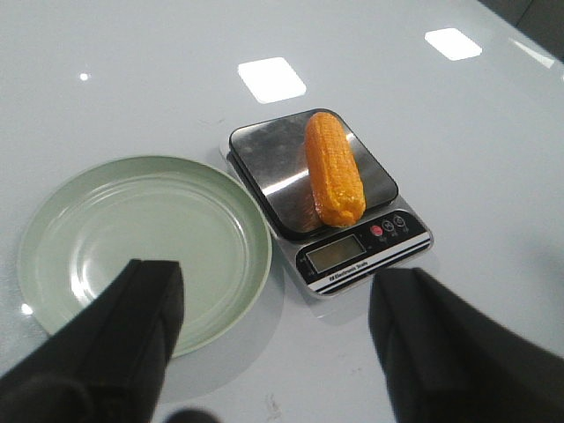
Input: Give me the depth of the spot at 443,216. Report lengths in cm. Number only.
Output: 47.2
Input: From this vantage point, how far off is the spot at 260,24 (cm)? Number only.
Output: 65.5
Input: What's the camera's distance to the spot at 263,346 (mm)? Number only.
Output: 347
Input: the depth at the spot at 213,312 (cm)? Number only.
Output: 34.8
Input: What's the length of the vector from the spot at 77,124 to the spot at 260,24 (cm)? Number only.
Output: 32.2
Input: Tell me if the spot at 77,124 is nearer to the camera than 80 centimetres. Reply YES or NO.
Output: YES
